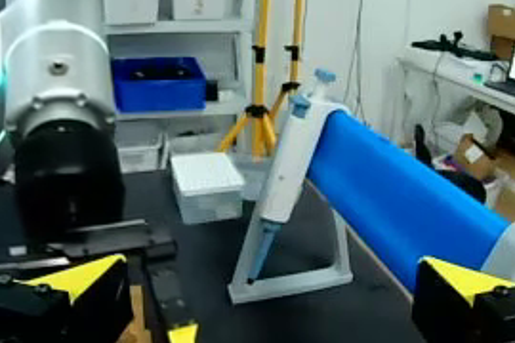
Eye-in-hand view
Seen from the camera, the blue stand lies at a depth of 10 inches.
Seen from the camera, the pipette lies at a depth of 14 inches.
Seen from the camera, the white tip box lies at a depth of 25 inches.
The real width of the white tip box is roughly 5 inches.
